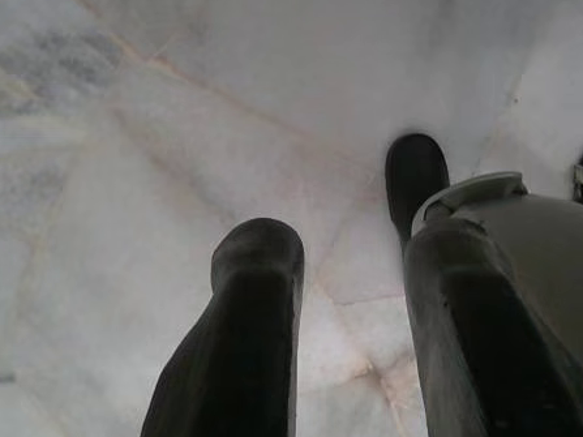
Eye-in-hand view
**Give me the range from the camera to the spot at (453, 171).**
About 567 mm.

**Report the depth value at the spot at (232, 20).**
About 552 mm.

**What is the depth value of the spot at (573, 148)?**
About 556 mm.

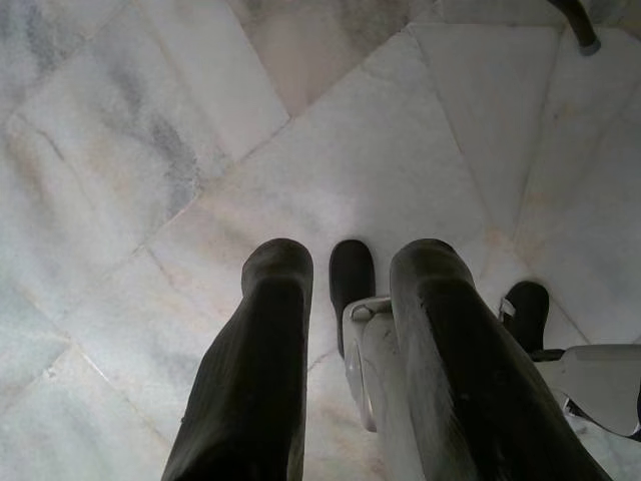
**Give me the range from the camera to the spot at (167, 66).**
About 588 mm.

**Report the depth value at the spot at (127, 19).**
About 582 mm.

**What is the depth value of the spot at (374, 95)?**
About 596 mm.

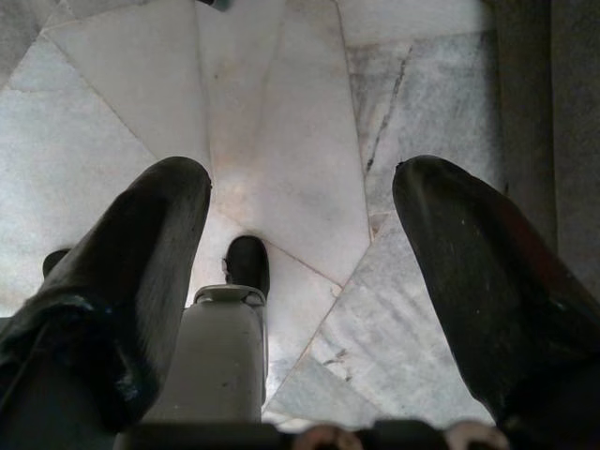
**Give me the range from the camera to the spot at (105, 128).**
About 600 mm.

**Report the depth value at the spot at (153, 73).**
About 600 mm.

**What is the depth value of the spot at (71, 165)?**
About 599 mm.

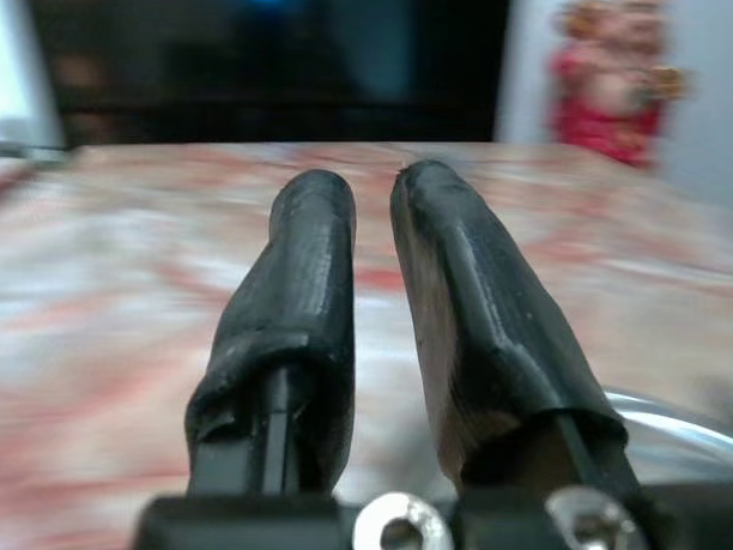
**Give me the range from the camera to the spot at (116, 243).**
About 453 mm.

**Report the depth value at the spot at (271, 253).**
About 73 mm.

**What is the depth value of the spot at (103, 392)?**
About 265 mm.

